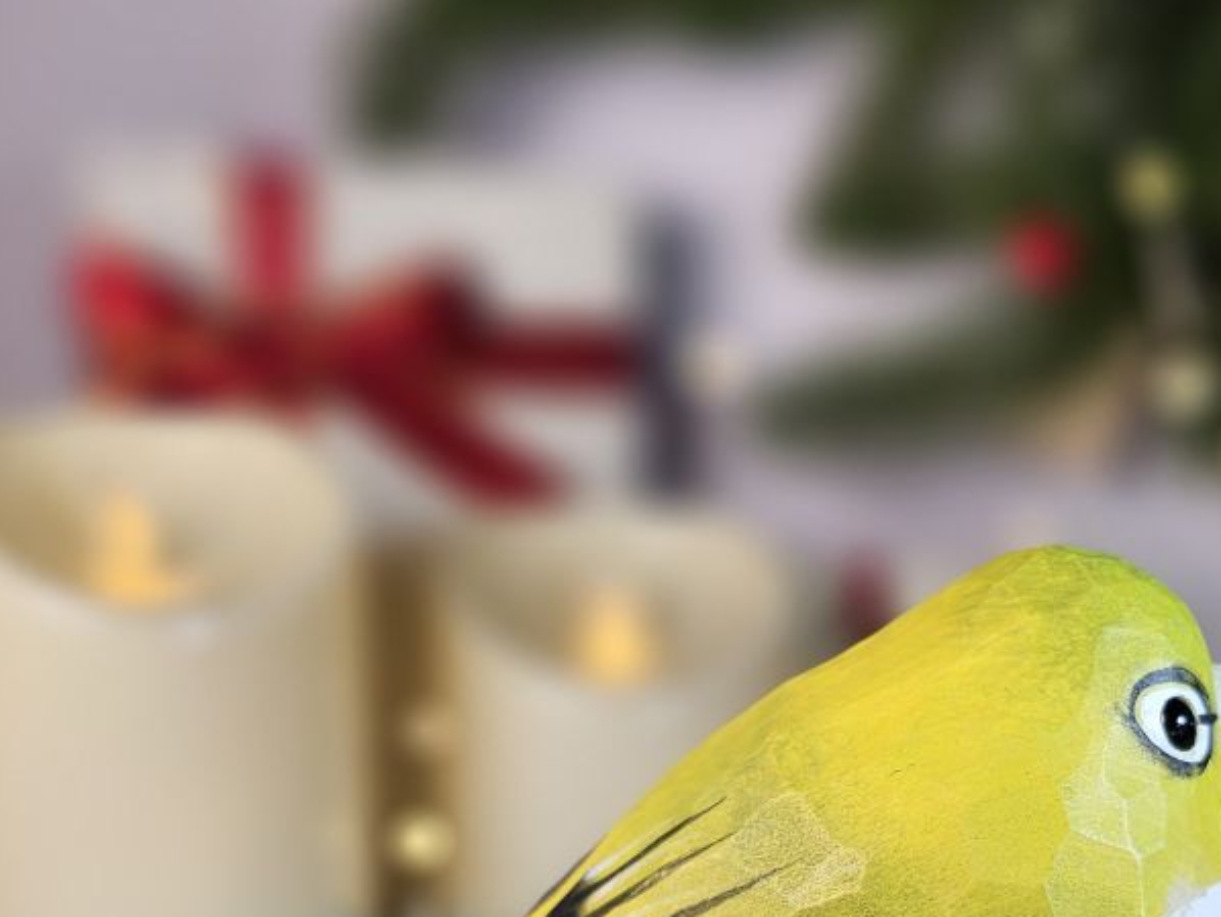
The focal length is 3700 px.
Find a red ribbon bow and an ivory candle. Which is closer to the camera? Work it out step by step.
Red ribbon bow: at (333, 342), depth ≈ 73.2 cm
Ivory candle: at (125, 746), depth ≈ 56.1 cm
Depths: 56.1 < 73.2
Closer: ivory candle
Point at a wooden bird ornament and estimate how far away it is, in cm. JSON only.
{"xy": [903, 901], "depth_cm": 32.7}
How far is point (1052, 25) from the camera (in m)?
0.720
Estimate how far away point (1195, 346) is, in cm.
72.8
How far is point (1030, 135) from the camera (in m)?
0.727
